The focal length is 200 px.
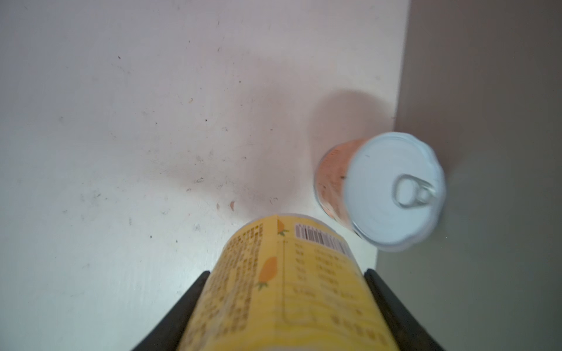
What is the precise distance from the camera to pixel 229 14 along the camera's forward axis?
0.172 meters

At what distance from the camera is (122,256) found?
16.5cm

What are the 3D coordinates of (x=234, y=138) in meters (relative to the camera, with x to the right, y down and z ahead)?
(-0.043, -0.028, 0.176)

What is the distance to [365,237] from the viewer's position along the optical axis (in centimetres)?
13.2

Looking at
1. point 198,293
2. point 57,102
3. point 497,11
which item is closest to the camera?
point 198,293

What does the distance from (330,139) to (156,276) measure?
19.4 centimetres

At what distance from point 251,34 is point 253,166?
0.111 meters

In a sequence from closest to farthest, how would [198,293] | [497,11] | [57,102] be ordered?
[198,293] → [497,11] → [57,102]

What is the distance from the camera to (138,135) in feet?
0.539

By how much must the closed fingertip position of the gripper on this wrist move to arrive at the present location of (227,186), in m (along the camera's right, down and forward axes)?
(-0.049, -0.039, 0.082)

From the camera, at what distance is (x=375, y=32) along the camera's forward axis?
19.3 cm

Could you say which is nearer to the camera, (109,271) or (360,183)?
(360,183)

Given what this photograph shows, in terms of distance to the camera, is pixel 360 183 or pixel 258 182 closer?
pixel 360 183

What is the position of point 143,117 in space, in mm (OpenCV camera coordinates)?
(-117, -43, 165)

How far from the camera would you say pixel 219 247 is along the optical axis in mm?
176

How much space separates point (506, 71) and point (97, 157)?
0.290 meters

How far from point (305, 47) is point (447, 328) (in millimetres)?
230

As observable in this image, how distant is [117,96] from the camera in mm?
161

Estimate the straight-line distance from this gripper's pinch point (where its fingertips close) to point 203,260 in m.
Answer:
0.109

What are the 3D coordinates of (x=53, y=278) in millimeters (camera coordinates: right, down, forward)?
(-185, 80, 158)

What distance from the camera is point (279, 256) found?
0.061 meters

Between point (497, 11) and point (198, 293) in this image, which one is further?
point (497, 11)

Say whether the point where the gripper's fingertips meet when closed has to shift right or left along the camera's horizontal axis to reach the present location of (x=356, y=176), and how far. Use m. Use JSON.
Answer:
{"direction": "right", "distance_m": 0.049}

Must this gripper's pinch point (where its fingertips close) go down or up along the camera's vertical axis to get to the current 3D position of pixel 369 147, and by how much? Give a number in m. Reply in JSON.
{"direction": "up", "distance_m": 0.066}

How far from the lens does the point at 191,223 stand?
172mm

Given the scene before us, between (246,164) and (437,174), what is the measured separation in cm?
14.6
